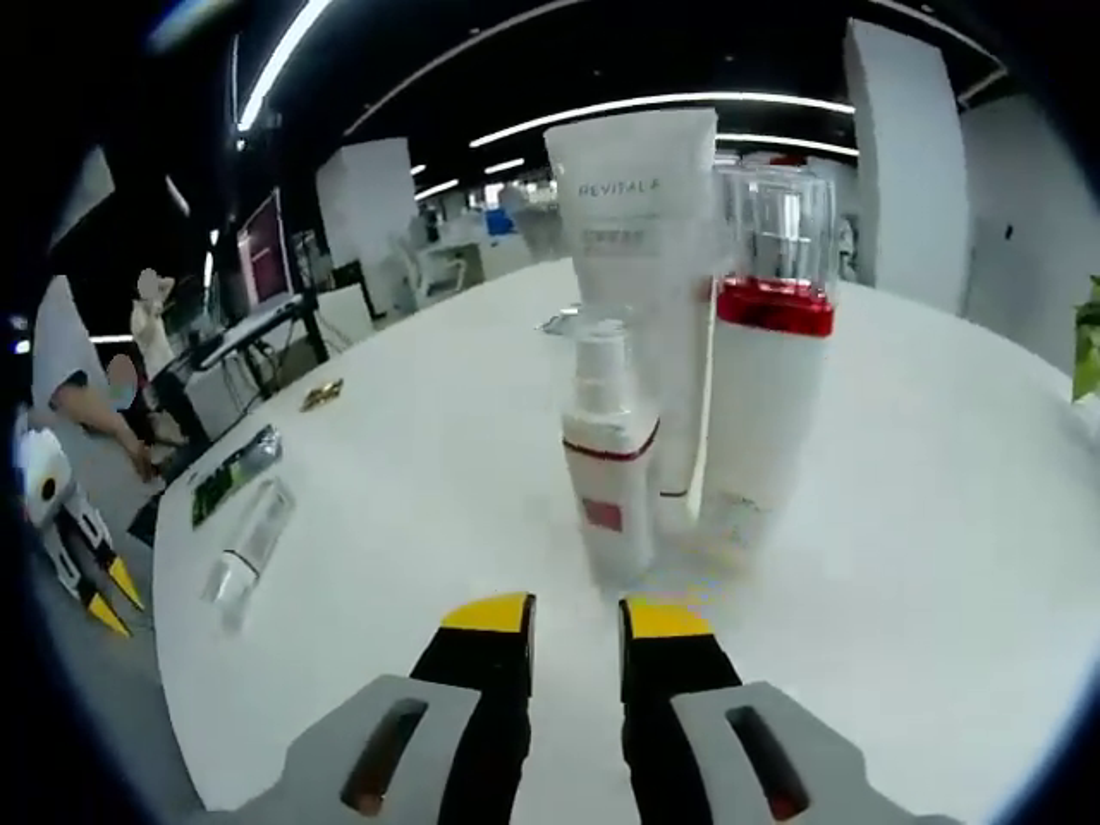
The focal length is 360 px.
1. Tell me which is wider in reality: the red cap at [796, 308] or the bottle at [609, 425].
The bottle.
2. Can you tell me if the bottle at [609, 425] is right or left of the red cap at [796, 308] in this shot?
Left.
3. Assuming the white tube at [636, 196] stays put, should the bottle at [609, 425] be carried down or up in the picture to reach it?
Up.
